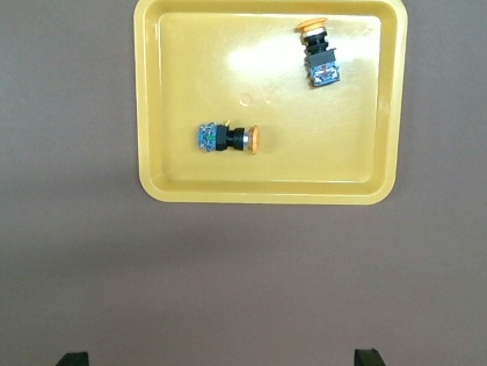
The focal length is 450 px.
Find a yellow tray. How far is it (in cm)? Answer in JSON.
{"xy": [219, 50], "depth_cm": 57.4}
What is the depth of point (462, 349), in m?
0.651
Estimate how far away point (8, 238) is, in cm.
63.2
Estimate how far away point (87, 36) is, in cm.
57.3
